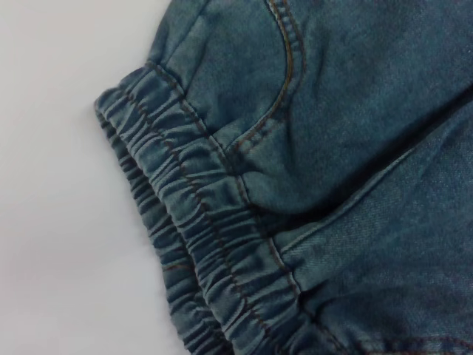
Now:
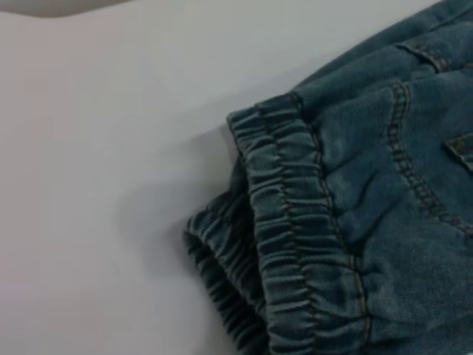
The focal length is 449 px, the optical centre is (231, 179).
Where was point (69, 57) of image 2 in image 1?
out of view
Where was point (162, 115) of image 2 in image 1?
out of view
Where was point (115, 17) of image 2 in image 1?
out of view
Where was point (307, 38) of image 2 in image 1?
out of view
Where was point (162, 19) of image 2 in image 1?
out of view
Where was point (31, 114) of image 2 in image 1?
out of view
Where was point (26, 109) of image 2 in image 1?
out of view
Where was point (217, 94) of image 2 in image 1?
out of view
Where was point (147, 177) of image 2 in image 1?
out of view
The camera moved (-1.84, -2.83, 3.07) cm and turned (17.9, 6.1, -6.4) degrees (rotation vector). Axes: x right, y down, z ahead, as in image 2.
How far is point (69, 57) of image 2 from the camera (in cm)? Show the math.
Match in image 1: out of view, so can't triangulate
Estimated depth ~ 27.4 cm
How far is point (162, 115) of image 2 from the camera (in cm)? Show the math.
Match in image 1: out of view, so can't triangulate
Estimated depth ~ 25.7 cm
